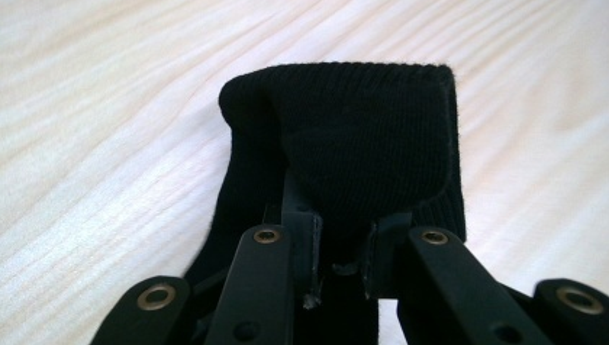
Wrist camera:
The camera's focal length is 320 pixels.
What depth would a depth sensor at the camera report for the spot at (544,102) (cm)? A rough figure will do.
17 cm
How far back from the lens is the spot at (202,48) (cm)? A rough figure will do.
15 cm
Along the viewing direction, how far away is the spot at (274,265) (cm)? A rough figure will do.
6 cm
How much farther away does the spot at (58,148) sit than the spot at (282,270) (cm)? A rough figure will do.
7 cm
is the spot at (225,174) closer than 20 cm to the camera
Yep
